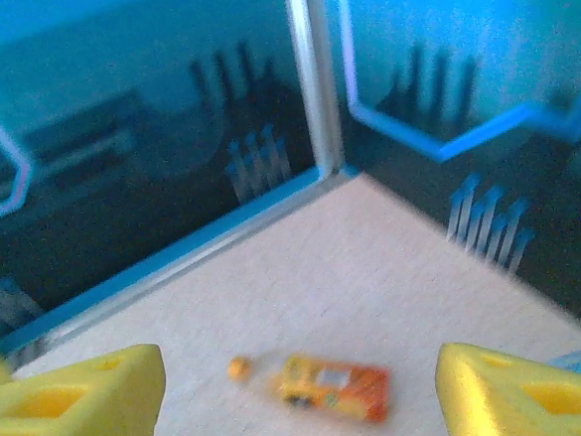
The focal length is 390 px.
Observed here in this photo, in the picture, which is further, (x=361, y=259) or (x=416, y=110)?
(x=361, y=259)

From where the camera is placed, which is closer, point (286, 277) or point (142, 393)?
point (142, 393)

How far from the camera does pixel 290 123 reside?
2.539ft

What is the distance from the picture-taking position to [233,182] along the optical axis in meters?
0.777

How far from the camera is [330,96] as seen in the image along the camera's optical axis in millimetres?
745

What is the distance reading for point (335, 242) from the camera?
0.681m

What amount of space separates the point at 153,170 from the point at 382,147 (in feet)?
1.328

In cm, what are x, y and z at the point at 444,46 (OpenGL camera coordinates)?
(18.9, 21.1, -47.3)

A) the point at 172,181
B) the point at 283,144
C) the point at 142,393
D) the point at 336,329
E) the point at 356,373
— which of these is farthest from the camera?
the point at 283,144

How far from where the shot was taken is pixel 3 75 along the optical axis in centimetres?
50.1

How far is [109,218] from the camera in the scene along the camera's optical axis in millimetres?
679

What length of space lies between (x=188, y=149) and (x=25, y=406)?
654 mm

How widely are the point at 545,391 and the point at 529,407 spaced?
1.2cm

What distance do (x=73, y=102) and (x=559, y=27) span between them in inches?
23.52

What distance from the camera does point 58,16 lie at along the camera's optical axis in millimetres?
499

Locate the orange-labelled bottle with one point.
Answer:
(324, 385)

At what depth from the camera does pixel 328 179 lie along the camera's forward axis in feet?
2.807

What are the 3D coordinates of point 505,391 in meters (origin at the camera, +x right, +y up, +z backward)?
(0.037, -0.030, -0.066)
